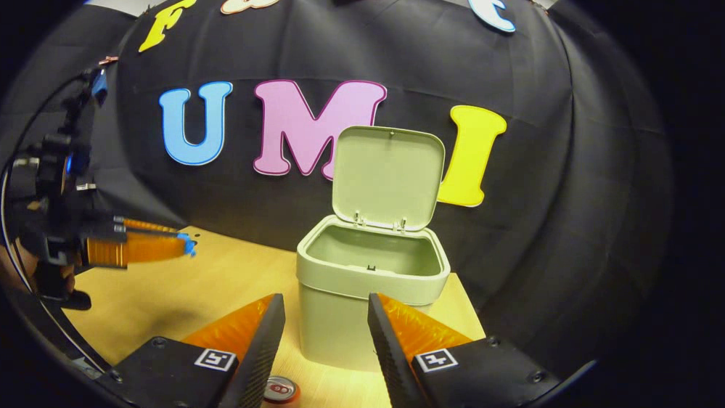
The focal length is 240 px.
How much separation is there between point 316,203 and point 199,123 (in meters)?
0.454

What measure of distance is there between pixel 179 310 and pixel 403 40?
0.918 metres

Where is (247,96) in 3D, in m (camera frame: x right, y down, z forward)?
(-0.297, -0.330, 0.507)

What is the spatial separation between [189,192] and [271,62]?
0.561 metres

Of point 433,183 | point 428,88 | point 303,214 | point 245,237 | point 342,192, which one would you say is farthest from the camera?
point 245,237

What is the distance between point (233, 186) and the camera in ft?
2.086

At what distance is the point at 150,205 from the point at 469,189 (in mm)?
1123

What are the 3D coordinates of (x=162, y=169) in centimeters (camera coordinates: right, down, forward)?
(-69.0, -13.7, 58.9)

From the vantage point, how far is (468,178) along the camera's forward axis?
1.838 feet

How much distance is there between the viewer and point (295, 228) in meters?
0.698

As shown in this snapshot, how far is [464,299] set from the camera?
589mm

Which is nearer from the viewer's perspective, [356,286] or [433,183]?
[356,286]

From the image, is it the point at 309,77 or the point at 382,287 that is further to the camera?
the point at 309,77

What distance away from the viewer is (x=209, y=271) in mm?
543

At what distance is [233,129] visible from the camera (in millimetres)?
547

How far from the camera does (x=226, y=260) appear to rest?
62.1cm

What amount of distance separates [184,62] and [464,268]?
1.168 meters

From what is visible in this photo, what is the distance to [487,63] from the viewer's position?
43.6 cm

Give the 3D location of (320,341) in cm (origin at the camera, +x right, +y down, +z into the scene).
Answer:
(-5.3, 23.3, 28.8)

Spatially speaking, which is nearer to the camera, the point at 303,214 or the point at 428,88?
the point at 428,88

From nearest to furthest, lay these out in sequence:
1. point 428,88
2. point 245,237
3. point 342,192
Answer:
point 342,192 → point 428,88 → point 245,237

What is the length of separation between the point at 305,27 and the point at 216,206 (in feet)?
2.308

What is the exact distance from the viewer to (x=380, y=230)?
1.378ft
